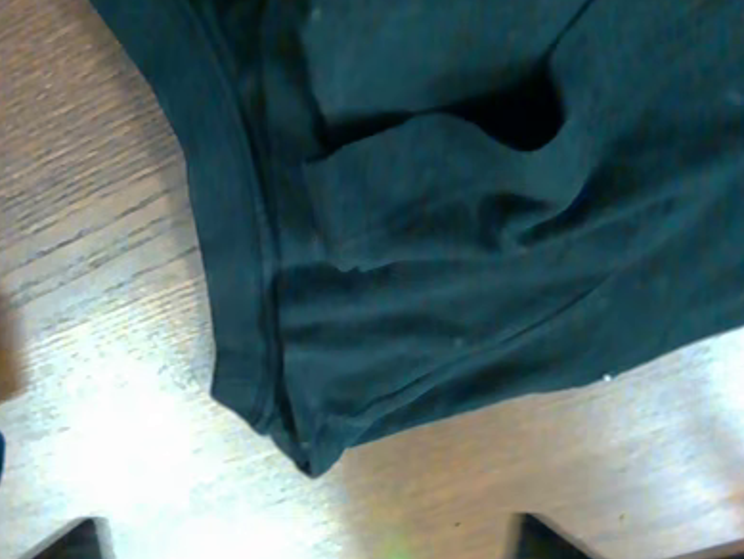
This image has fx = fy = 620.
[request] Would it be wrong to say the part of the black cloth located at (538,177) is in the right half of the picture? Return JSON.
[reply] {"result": "no"}
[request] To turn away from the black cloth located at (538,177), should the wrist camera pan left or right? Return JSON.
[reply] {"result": "left"}
